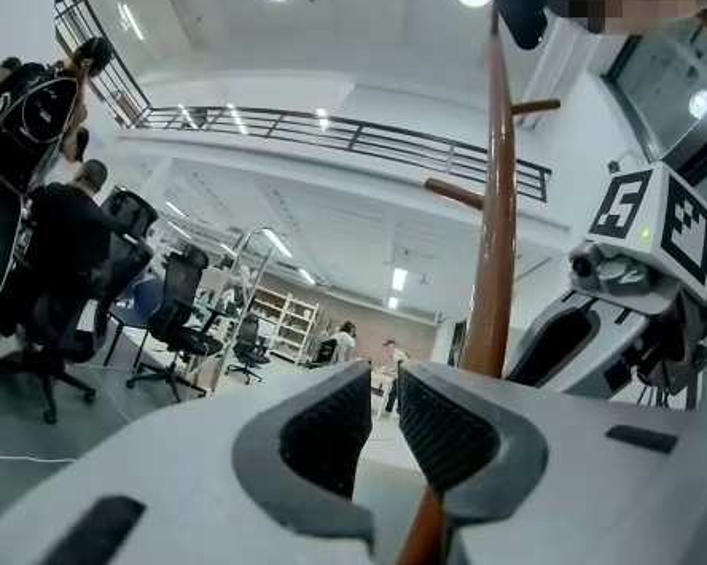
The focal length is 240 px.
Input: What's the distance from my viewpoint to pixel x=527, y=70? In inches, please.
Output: 86.6 in
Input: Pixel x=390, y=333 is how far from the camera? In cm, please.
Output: 529.6 cm
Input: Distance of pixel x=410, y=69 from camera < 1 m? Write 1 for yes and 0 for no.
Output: 0
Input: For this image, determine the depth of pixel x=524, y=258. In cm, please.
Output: 272.4 cm
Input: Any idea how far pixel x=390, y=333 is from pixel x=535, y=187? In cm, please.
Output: 400.5 cm
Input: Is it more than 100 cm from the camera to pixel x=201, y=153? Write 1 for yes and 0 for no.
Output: 1
